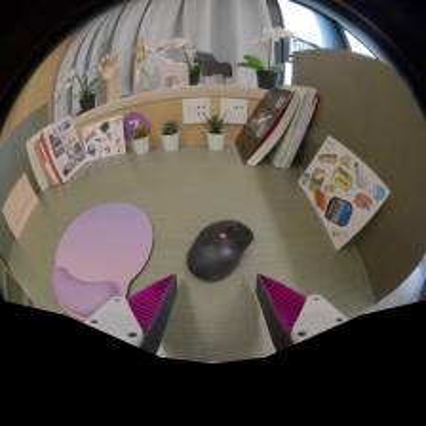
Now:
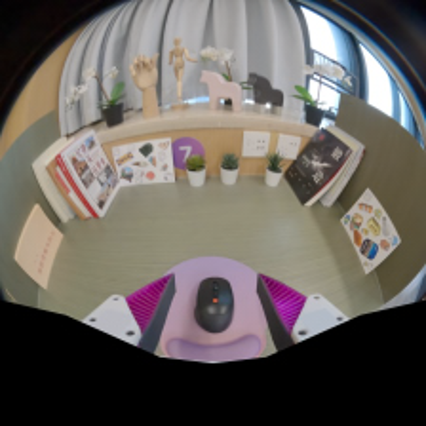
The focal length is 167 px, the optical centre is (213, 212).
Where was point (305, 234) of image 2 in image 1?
[233, 189]
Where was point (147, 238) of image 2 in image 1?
[84, 192]
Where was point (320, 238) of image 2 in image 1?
[256, 194]
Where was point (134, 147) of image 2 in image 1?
[96, 126]
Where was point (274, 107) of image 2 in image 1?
[224, 78]
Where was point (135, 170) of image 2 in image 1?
[97, 145]
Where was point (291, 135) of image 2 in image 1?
[236, 99]
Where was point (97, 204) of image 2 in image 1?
[63, 171]
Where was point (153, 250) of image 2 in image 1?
[83, 200]
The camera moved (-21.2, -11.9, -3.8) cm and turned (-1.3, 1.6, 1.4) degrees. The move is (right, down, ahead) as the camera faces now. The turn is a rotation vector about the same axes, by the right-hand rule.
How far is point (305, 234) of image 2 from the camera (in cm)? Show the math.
Match in image 1: (233, 189)
Lens distortion: too large to triangulate
Estimated depth ≈ 39.3 cm
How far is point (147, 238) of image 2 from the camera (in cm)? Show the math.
Match in image 1: (84, 192)
Lens distortion: too large to triangulate
Estimated depth ≈ 38.6 cm
